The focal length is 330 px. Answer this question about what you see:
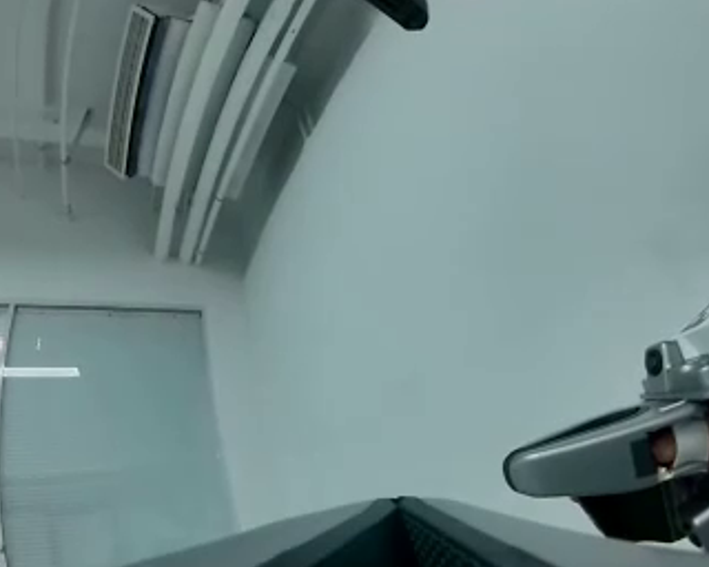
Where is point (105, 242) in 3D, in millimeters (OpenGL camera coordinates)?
(-1718, 336, -2087)

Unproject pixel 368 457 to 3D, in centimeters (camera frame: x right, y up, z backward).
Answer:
(4.3, -59.0, -103.5)

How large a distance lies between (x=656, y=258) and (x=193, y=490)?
2079 millimetres

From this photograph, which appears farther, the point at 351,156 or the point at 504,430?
the point at 351,156

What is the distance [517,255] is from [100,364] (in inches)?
82.45

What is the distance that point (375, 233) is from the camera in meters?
1.197

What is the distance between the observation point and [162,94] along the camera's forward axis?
1.606 m

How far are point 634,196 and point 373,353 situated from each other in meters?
0.854

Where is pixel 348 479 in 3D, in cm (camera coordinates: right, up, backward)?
(-3.0, -72.0, -109.9)

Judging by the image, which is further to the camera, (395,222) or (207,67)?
(207,67)

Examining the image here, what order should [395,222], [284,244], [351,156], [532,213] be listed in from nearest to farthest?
[532,213] < [395,222] < [351,156] < [284,244]

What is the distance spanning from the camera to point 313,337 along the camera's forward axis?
1.445 metres

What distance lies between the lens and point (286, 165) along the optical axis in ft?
6.785

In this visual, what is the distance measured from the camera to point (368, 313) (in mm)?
1151

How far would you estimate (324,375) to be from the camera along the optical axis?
1.329 metres

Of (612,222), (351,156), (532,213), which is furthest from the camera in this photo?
(351,156)

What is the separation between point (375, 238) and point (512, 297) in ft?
1.918

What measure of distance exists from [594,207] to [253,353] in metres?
1.933

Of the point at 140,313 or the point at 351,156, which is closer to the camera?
the point at 351,156

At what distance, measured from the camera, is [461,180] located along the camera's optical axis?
90.9 centimetres

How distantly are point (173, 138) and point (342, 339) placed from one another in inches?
58.84

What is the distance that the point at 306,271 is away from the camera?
1587 mm

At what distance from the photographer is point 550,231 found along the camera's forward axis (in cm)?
67.4
